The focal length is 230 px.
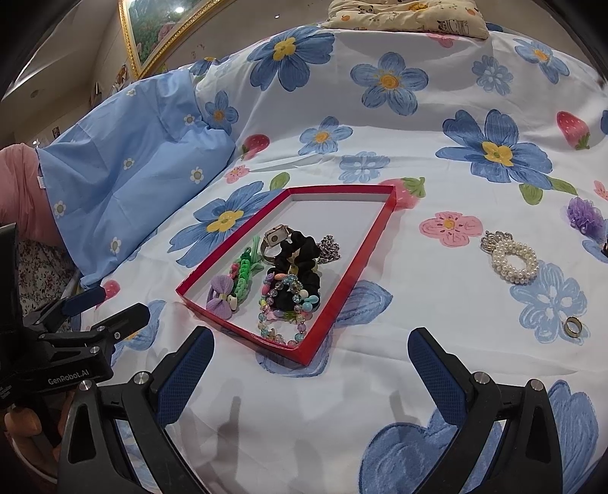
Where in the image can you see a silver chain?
(328,247)

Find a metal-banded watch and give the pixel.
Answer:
(274,237)

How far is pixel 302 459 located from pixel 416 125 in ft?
1.969

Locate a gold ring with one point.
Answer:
(571, 325)

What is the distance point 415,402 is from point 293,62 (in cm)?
70.2

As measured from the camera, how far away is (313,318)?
0.211 m

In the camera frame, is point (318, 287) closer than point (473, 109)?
Yes

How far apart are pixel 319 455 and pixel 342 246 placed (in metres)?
0.235

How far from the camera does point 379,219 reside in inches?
10.89

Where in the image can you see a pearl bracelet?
[510,254]

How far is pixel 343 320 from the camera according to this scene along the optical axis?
19.9 centimetres

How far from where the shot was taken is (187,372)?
8.1 cm

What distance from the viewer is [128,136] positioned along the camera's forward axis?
1.806ft

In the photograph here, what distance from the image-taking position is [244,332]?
189 millimetres

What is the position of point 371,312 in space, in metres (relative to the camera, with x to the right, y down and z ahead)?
(0.054, 0.045, 0.196)

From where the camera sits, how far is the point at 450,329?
0.520 ft

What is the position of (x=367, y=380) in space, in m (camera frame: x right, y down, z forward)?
(0.042, 0.086, 0.148)

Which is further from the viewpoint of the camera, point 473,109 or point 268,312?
point 473,109

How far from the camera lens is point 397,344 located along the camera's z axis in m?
0.161

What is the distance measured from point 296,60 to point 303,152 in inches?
10.52

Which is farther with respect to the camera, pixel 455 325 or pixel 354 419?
pixel 455 325
